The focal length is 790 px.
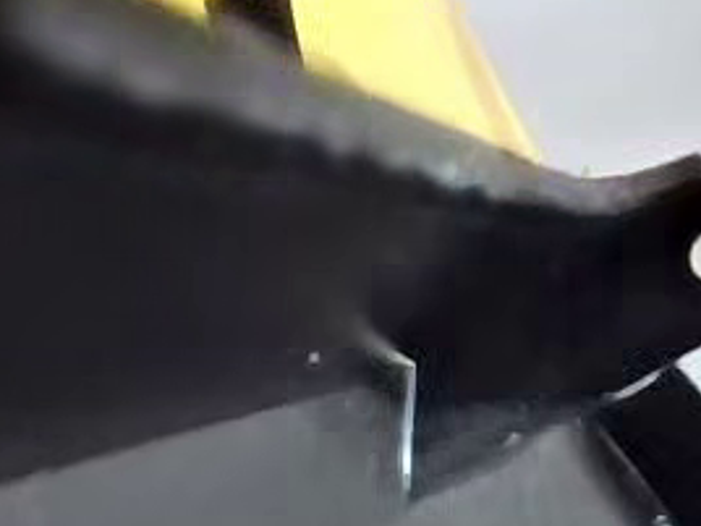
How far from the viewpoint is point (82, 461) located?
0.11 meters

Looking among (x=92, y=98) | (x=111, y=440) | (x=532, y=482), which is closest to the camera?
(x=92, y=98)

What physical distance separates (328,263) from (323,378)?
17mm

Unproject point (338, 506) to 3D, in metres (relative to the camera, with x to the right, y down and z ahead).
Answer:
(-0.001, 0.029, 0.102)

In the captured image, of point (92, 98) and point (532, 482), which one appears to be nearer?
point (92, 98)

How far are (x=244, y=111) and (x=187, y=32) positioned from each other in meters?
0.01

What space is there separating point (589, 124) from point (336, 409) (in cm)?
50.0

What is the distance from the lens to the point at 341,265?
0.364 ft

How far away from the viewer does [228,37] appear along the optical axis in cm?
9.5

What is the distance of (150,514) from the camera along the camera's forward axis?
0.10 m

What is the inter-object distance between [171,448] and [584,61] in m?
0.54

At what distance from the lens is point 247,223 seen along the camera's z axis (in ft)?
0.31

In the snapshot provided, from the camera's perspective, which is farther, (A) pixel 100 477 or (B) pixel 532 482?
(B) pixel 532 482

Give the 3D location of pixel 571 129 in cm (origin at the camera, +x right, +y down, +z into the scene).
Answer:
(16.7, -10.0, 56.8)

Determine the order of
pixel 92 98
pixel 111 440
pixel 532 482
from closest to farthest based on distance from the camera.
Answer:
pixel 92 98 < pixel 111 440 < pixel 532 482

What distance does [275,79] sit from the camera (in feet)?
0.32

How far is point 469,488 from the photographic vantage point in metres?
0.13

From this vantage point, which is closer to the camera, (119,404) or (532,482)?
(119,404)

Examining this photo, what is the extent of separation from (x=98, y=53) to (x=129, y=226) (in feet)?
0.06

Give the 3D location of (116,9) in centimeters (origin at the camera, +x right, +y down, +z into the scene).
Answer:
(-2.3, -2.5, 8.0)

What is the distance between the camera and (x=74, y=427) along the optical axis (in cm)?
11.9

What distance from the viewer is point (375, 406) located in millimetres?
120
